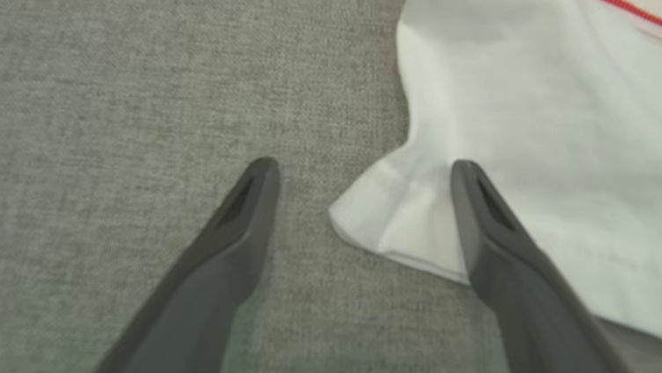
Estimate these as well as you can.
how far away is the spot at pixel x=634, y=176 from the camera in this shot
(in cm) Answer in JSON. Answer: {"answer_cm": 9.2}
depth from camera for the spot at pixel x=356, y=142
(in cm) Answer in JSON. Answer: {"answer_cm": 10.6}
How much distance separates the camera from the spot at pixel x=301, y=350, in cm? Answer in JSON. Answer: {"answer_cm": 9.3}
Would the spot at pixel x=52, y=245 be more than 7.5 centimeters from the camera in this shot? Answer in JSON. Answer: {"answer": true}
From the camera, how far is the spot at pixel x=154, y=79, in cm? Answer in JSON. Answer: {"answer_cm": 10.9}
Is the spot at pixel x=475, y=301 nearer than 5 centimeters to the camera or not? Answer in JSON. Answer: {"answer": false}
